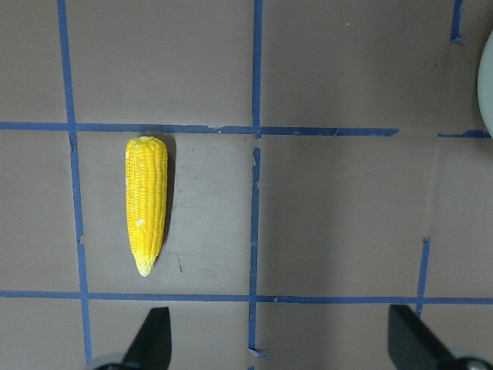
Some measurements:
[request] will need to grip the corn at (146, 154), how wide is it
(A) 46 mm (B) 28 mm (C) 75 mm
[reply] (A) 46 mm
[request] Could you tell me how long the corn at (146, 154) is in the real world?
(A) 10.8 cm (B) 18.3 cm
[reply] (B) 18.3 cm
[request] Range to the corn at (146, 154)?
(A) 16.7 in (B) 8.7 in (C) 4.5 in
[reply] (A) 16.7 in
